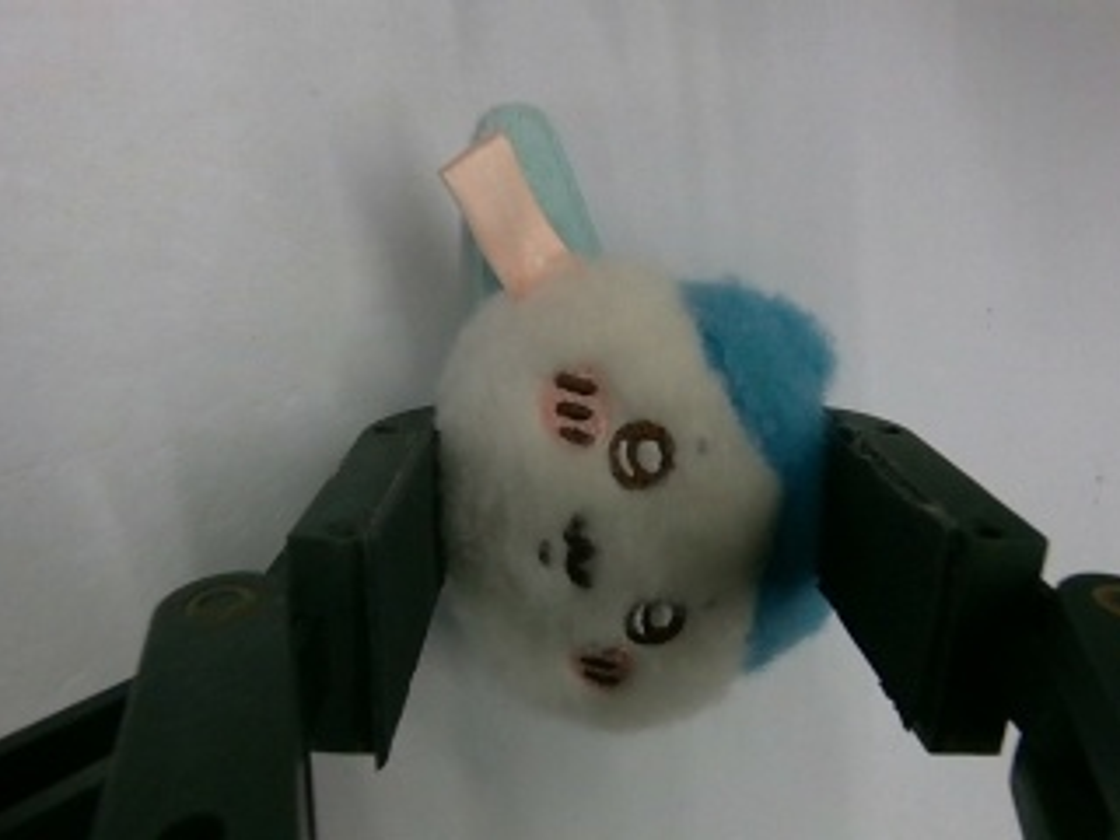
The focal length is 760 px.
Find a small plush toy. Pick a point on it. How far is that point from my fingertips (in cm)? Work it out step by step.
Where the fingertips would meet: pixel (625, 463), depth ≈ 11.2 cm
Small plush toy: pixel (631, 390), depth ≈ 7.7 cm
Ahead = object depth − fingertip depth = 7.7 − 11.2 = -3.5 cm
Right of the fingertips ≈ -0.2 cm
Down from the fingertips ≈ -0.9 cm
Distance = √(ahead² + right² + down²) = √((-3.5)² + (-0.2)² + (-0.9)²) = 3.6 cm
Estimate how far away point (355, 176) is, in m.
0.104
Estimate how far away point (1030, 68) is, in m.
0.152
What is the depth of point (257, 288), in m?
0.101
